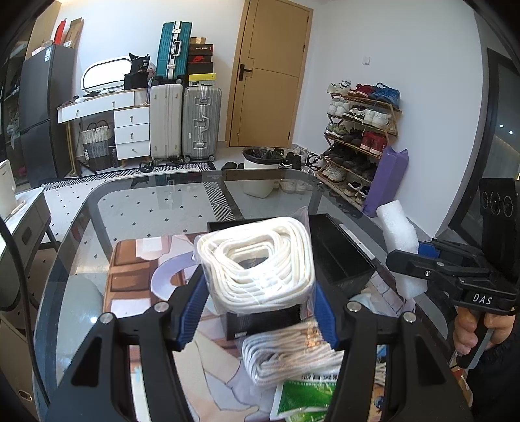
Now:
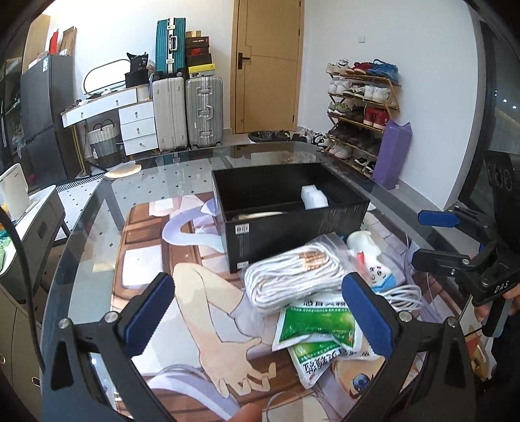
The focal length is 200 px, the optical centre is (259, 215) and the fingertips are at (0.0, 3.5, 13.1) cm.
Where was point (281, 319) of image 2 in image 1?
[279, 391]
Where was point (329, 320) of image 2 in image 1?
[326, 396]
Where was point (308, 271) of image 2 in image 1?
[309, 350]
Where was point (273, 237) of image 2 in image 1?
[274, 311]
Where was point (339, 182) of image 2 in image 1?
[347, 243]
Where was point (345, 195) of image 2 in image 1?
[352, 259]
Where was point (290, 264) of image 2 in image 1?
[290, 340]
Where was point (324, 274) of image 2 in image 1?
[324, 355]
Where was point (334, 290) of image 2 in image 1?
[332, 366]
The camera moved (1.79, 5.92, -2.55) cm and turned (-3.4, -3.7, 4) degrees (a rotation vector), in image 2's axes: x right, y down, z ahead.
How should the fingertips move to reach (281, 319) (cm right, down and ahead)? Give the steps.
Same point in image 1: (279, 391)
Lens distortion: too large to triangulate
Depth ~ 16.5 cm
Right of the camera ~ 2.1 cm
Down from the camera ~ 9.5 cm
Offset = (right, down, depth) - fingertips = (2.1, 9.5, 16.5) - (0.0, 3.5, 13.1) = (2.1, 6.0, 3.4) cm
Between the fingers? no
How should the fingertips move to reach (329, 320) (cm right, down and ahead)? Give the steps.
Same point in image 1: (326, 396)
Lens distortion: too large to triangulate
Depth ~ 14.6 cm
Right of the camera ~ 6.0 cm
Down from the camera ~ 8.9 cm
Offset = (right, down, depth) - fingertips = (6.0, 8.9, 14.6) - (0.0, 3.5, 13.1) = (6.0, 5.4, 1.5) cm
Between the fingers? no
